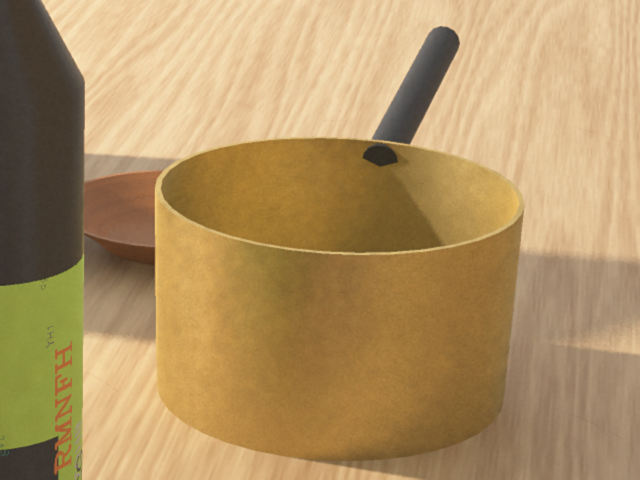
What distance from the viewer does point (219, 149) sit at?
125.9 centimetres

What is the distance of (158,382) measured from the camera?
47.72 inches

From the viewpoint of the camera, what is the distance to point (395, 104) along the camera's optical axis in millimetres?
1330

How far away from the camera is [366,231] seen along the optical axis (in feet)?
4.271

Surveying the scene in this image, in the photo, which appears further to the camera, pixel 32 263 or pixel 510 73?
pixel 510 73

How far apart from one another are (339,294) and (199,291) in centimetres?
7.9

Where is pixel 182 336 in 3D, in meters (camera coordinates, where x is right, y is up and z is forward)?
(-0.072, -0.051, 1.163)

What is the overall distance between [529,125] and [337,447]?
2.117 ft

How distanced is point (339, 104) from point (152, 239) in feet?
1.212

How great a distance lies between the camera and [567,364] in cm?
127.8

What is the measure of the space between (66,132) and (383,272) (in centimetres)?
23.5

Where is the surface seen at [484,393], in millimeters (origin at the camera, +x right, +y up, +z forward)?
(88, -82, 1176)

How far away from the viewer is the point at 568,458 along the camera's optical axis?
45.59 inches

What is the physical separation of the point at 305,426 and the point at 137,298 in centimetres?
24.2

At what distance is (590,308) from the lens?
1365 millimetres

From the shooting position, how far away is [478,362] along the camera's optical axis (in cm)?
116.2

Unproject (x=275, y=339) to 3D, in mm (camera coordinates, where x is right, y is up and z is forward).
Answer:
(-23, -51, 1124)

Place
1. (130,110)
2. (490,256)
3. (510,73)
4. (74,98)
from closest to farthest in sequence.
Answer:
(74,98) < (490,256) < (130,110) < (510,73)

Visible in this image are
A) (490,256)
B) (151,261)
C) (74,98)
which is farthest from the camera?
(151,261)

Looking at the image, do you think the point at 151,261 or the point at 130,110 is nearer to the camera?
the point at 151,261

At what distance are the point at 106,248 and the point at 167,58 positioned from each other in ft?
1.613

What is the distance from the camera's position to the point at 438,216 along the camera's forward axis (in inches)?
50.36
